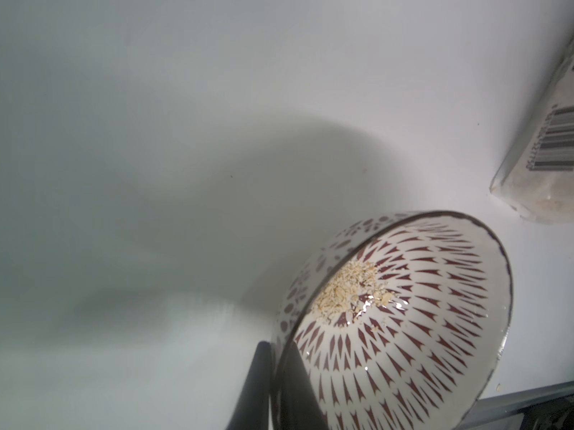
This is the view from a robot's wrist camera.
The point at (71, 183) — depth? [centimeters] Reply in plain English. The distance between the lens and the point at (71, 183) is 9.1 cm.
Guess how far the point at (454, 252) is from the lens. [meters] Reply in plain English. Along the camera's viewing axis, the point at (454, 252) is 0.113 m out.
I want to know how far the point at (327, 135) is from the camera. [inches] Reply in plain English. From the lens, the point at (327, 135) is about 5.0 in away.
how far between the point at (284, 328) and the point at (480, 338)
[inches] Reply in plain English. The distance separating the point at (284, 328) and the point at (480, 338) is roughly 4.2 in.
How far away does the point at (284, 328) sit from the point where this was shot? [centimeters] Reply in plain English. The z-distance from the camera to the point at (284, 328) is 7.8 cm.
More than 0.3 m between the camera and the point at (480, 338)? no
